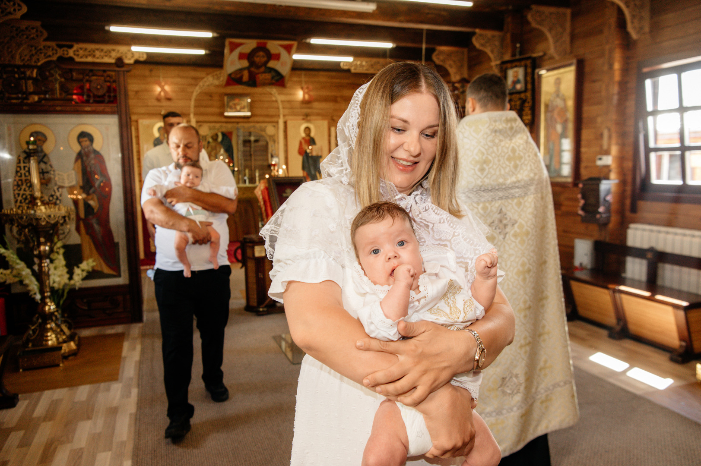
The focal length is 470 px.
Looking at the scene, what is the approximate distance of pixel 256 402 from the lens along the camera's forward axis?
3.41 m

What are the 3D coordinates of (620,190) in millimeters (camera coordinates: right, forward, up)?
(3263, 5648, 510)

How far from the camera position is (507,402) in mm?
2332

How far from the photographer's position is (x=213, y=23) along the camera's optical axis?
7266mm

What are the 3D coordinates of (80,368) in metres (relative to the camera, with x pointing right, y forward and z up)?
(-2.34, 4.06, -1.18)

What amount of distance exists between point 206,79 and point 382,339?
393 inches

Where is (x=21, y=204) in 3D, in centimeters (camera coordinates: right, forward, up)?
(-343, 486, 29)

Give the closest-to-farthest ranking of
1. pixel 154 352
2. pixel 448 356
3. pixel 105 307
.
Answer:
pixel 448 356, pixel 154 352, pixel 105 307

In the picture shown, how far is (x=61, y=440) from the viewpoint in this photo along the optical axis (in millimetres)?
2912

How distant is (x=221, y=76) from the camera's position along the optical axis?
9875 mm

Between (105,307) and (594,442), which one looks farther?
(105,307)

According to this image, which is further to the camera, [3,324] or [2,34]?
[2,34]

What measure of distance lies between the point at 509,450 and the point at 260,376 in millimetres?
2212

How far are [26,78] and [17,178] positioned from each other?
103 centimetres

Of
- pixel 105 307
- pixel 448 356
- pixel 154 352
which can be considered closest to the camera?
pixel 448 356

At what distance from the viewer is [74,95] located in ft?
16.4

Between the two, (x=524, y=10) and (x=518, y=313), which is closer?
(x=518, y=313)

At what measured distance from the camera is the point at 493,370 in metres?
2.32

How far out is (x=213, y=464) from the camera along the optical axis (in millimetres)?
2656

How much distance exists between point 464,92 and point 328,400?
692cm

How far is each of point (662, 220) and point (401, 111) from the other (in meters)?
5.16

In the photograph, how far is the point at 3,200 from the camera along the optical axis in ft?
15.8

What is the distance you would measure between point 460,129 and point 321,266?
5.15 ft
